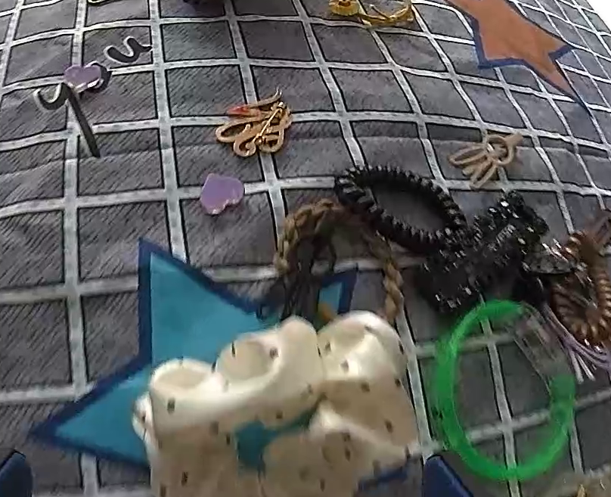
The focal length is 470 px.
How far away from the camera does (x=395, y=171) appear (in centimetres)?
21.5

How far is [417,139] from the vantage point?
0.776 feet

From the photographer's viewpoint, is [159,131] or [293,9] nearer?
[159,131]

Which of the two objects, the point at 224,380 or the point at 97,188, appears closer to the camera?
the point at 224,380

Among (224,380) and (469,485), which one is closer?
(469,485)

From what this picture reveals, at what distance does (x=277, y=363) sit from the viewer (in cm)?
12.2

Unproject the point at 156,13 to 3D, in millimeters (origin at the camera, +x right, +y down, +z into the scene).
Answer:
(-80, -141, 239)

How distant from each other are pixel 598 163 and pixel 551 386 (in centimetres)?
17.6

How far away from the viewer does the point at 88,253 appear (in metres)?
0.171

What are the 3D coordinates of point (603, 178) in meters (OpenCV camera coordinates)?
(0.207, -0.055, 0.274)

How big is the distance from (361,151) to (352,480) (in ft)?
0.493

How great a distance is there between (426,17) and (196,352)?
10.73 inches

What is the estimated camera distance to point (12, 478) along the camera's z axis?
83 mm

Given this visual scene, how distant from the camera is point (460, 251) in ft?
0.656

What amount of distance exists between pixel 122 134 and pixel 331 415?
0.506 ft

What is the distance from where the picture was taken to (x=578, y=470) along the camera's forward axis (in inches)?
7.24

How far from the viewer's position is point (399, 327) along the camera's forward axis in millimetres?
190

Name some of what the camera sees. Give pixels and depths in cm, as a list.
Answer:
- grey checked tablecloth (38, 270): 16.3 cm
- cream dotted scrunchie (280, 436): 12.4 cm
